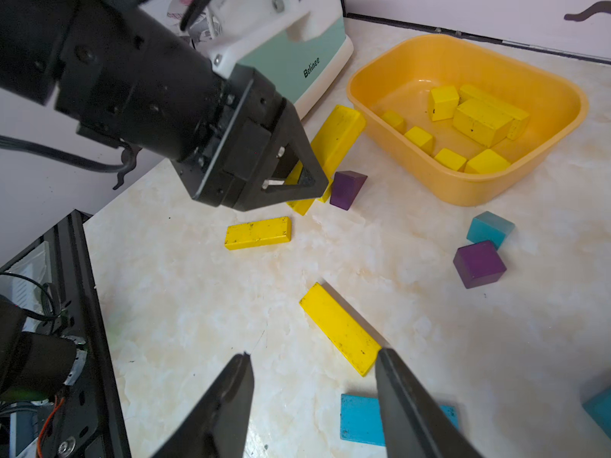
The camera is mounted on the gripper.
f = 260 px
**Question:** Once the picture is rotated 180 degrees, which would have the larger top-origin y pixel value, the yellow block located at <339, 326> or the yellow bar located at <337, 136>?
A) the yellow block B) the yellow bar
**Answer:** B)

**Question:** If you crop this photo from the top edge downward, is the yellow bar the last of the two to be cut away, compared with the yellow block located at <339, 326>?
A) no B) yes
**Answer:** A)

